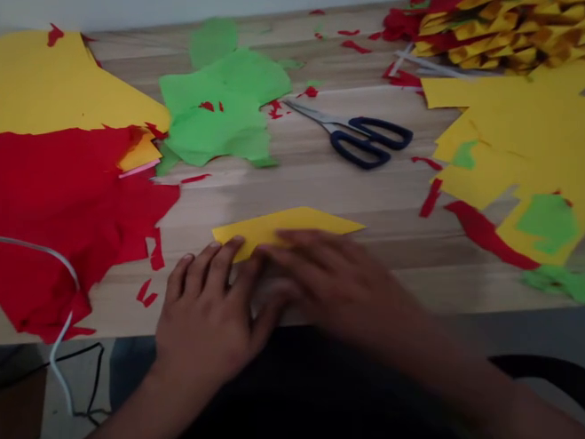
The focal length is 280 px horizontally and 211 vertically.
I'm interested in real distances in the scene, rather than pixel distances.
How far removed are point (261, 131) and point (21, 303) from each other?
0.344 m

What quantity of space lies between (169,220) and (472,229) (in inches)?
12.44

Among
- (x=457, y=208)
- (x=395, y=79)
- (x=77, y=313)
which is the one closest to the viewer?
(x=77, y=313)

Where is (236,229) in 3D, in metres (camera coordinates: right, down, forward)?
(-0.061, 0.014, 0.298)

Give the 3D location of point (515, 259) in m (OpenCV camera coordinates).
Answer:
(0.204, 0.046, 0.331)

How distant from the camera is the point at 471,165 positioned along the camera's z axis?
0.362 metres

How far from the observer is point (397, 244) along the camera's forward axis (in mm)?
319

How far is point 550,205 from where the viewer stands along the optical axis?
0.359m

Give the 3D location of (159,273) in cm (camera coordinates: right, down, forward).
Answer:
(-13.7, 7.5, 27.8)

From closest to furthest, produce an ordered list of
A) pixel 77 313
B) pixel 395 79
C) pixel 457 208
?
1. pixel 77 313
2. pixel 457 208
3. pixel 395 79

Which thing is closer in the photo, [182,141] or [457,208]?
[182,141]

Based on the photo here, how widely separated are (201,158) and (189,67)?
0.206 m

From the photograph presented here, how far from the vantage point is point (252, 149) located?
0.326 metres

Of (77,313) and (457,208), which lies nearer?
(77,313)

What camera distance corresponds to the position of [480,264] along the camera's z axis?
1.061 ft

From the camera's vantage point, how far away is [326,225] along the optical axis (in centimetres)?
31.5

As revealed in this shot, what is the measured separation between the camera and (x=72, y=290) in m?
0.248

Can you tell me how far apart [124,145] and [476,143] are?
1.391 feet

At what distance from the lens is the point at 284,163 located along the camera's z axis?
12.96 inches

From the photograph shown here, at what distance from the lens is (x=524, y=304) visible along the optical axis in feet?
1.061

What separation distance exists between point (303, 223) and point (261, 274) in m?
0.083

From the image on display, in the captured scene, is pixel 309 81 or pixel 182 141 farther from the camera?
pixel 309 81

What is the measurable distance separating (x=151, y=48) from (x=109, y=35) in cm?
9.0
